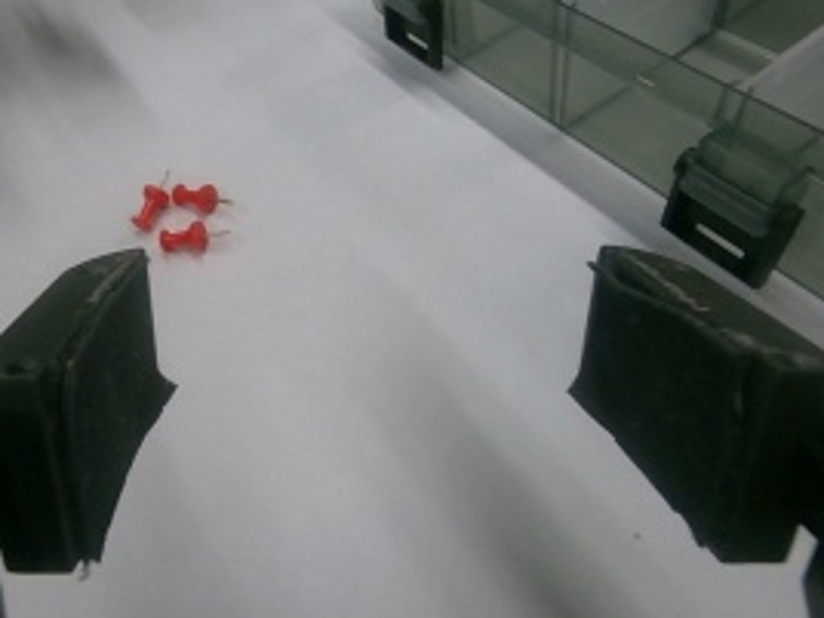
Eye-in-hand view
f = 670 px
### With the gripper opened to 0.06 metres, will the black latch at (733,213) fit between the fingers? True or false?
True.

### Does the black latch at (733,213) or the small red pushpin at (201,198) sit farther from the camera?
Farther: the small red pushpin

